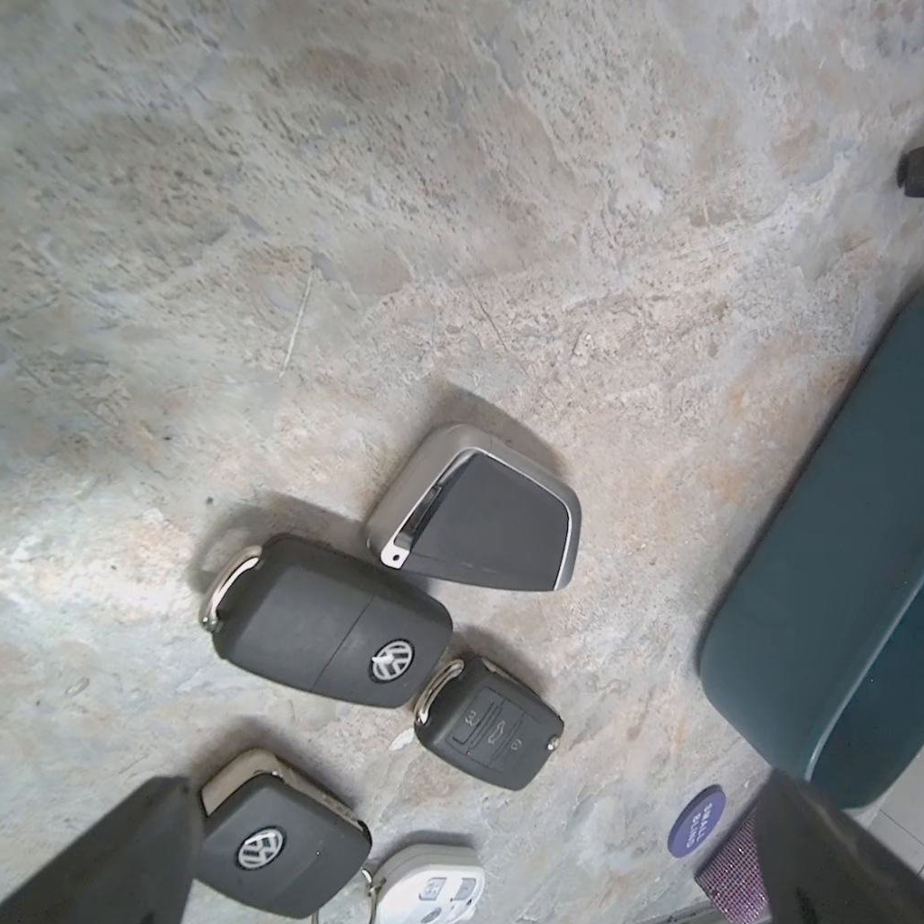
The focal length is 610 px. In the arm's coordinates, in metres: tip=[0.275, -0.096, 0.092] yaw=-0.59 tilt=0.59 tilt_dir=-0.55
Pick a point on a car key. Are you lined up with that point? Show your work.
Car key: pixel (313, 619)
Going straight down, the gripper lands at: (326, 574)
Error right in the image ≈ -0.004 m
Error up in the image ≈ -0.010 m
Image right, in the arm's axes = (cos(yaw), sin(yaw)) = (cos(-0.59), sin(-0.59)) = (0.831, -0.556)
Image up, in the arm's axes = (-sin(yaw), cos(yaw)) = (0.556, 0.831)
Move = error right * image right + error up * image up = -0.004 * (0.831, -0.556) + (-0.010) * (0.556, 0.831) = (-0.009, -0.006) m
Goal = tip + move = (0.275, -0.096) + (-0.009, -0.006) = (0.266, -0.102) m
Distance to move = sqrt((-0.009)^2 + (-0.006)^2) = 0.011 m
Lined up (within 0.02 m)? 0.011 < 0.02, so yes
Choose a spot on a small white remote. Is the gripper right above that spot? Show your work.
Small white remote: pixel (428, 879)
Going straight down, the gripper lands at: (326, 574)
Error right in the image ≈ 0.024 m
Error up in the image ≈ -0.139 m
Image right, in the arm's axes = (cos(yaw), sin(yaw)) = (cos(-0.59), sin(-0.59)) = (0.831, -0.556)
Image up, in the arm's axes = (-sin(yaw), cos(yaw)) = (0.556, 0.831)
Move = error right * image right + error up * image up = 0.024 * (0.831, -0.556) + (-0.139) * (0.556, 0.831) = (-0.057, -0.129) m
Goal = tip + move = (0.275, -0.096) + (-0.057, -0.129) = (0.218, -0.225) m
Distance to move = sqrt((-0.057)^2 + (-0.129)^2) = 0.141 m
Lined up (within 0.02 m)? 0.141 >= 0.02, so no
